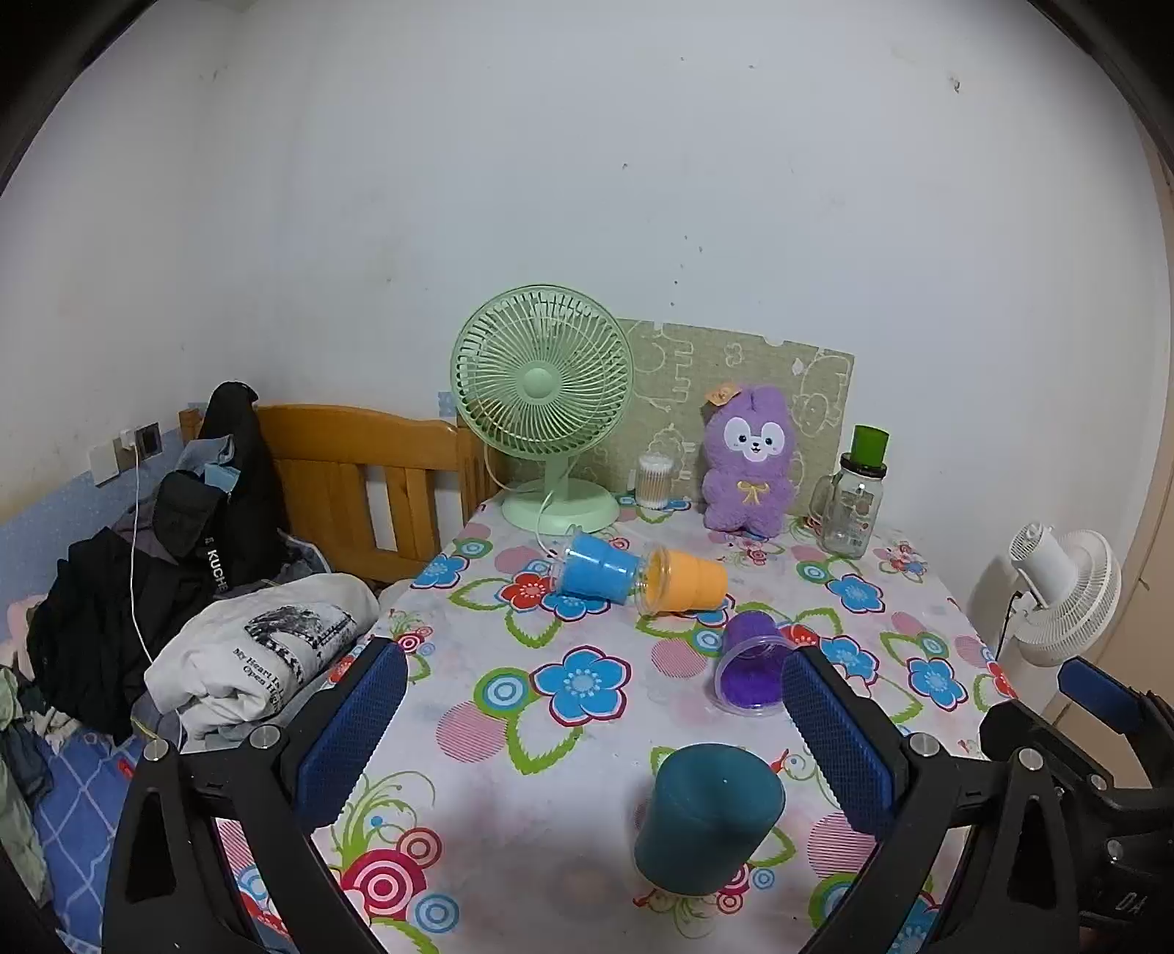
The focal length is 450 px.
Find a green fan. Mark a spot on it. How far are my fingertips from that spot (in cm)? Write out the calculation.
Where the fingertips would meet: pixel (590, 629), depth ≈ 13.1 cm
Green fan: pixel (543, 410), depth ≈ 51.0 cm
Forward = object depth - fingertip depth = 51.0 - 13.1 = 37.9 cm
Right of the fingertips ≈ -5.4 cm
Down from the fingertips ≈ -15.2 cm
Straight-line distance = √(forward² + right² + down²) = √(37.9² + (-5.4)² + (-15.2)²) = 41.2 cm
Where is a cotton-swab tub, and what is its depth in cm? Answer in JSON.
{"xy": [652, 481], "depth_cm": 69.9}
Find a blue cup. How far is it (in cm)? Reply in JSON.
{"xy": [599, 571], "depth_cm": 46.0}
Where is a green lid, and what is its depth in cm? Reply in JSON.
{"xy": [869, 447], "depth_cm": 52.8}
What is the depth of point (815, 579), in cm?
53.5
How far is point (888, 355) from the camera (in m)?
0.588
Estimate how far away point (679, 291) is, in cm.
61.9
